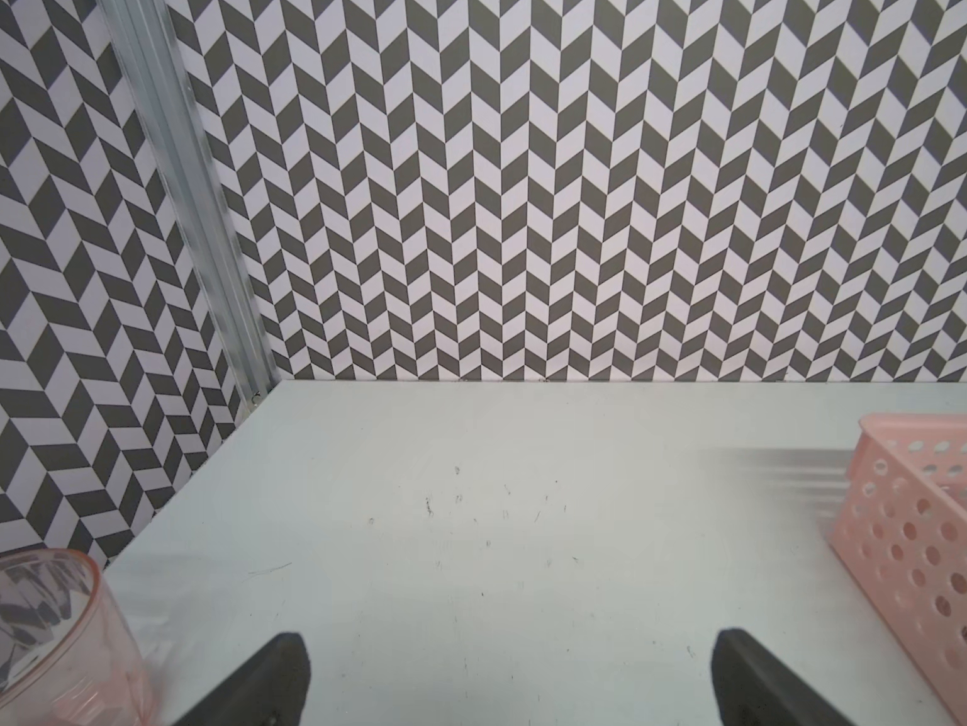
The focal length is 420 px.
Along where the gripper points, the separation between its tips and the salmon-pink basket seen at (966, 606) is 62 millimeters.
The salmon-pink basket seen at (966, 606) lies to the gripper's right.
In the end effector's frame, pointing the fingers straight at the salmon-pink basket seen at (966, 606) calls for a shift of 208 millimeters right and 69 millimeters down.
